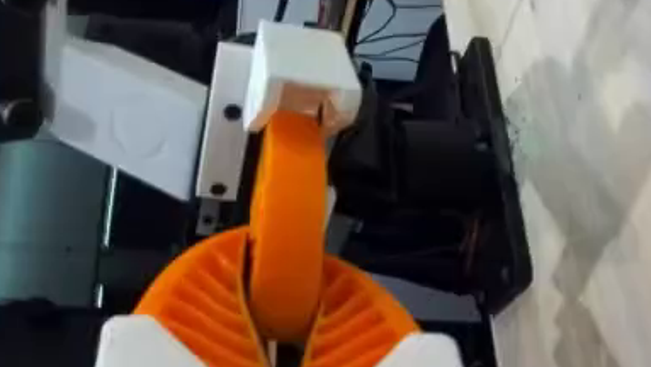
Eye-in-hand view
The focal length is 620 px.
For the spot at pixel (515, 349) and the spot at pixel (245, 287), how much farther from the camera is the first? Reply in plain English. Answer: Behind the spot at pixel (245, 287), at a greater camera distance, sits the spot at pixel (515, 349), by 22.8cm.
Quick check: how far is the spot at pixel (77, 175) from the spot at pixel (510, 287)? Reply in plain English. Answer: The real-world distance between the spot at pixel (77, 175) and the spot at pixel (510, 287) is approximately 202.7cm.
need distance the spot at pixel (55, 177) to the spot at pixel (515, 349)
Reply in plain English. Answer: distance from the spot at pixel (55, 177) to the spot at pixel (515, 349) is roughly 203.5cm
